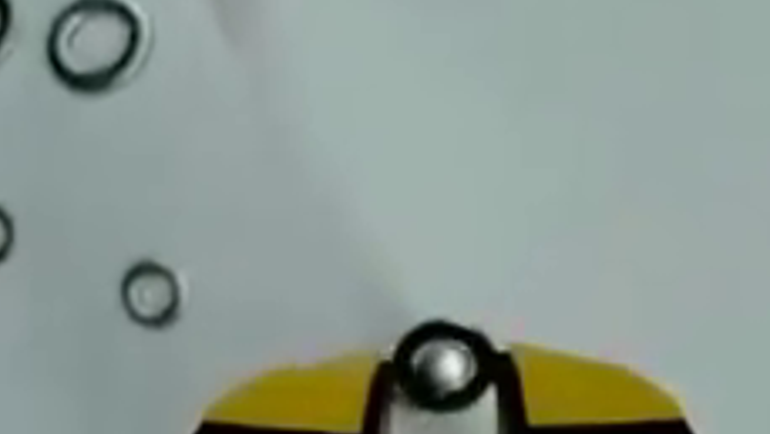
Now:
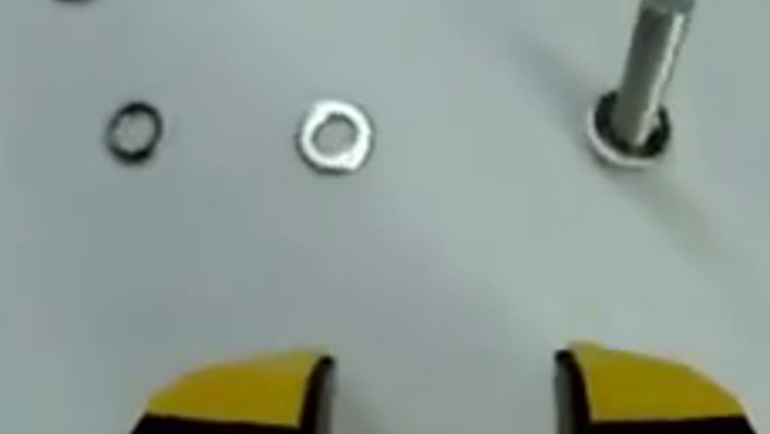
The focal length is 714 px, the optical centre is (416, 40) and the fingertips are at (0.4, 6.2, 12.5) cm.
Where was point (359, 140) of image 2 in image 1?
[174, 300]
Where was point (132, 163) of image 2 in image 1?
out of view
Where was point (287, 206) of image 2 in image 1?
[106, 344]
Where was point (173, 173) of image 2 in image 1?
[16, 286]
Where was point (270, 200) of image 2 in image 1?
[93, 334]
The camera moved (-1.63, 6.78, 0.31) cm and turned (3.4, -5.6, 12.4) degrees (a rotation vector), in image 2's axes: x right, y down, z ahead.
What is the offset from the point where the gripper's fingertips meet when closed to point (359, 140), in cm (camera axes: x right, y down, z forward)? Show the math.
Same point in image 1: (174, 300)
Lens distortion: too large to triangulate
Estimated depth ≈ 17.5 cm
Right of the camera = (x − centre x) × depth / focal length = (359 − 416) × 17.5 / 714 = -1.4 cm
Down from the camera = (y − centre y) × depth / focal length = (140 − 40) × 17.5 / 714 = 2.5 cm
From the fingertips = (right, down, depth) − fingertips = (-1.4, 2.5, 17.5) − (0.4, 6.2, 12.5) = (-1.8, -3.7, 5.0) cm
Between the fingers? no
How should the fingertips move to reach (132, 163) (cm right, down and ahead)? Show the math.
Same point in image 1: out of view, so can't triangulate
Estimated depth ≈ 17.8 cm
Right of the camera ≈ -7.6 cm
Down from the camera ≈ 3.3 cm
From the fingertips = (right, down, depth) − fingertips = (-7.6, 3.3, 17.8) − (0.4, 6.2, 12.5) = (-8.0, -2.9, 5.3) cm
Between the fingers? no
